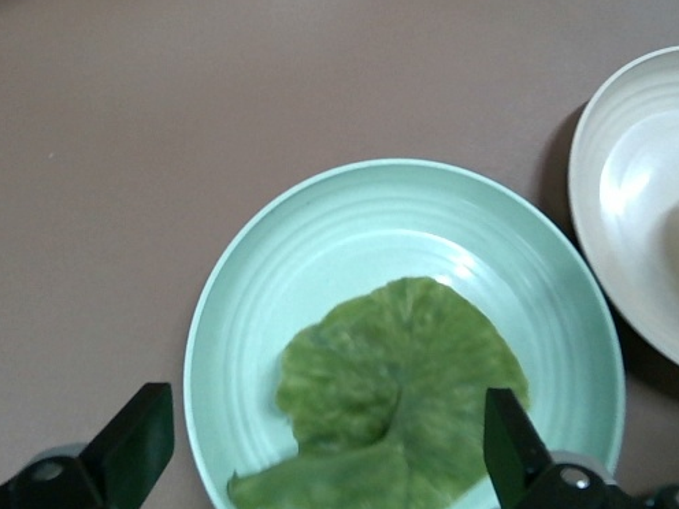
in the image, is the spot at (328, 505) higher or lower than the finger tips lower
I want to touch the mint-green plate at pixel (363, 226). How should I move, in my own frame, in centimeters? right 1.0, then up 4.5, then forward 11.4
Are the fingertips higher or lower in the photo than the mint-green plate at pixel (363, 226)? lower
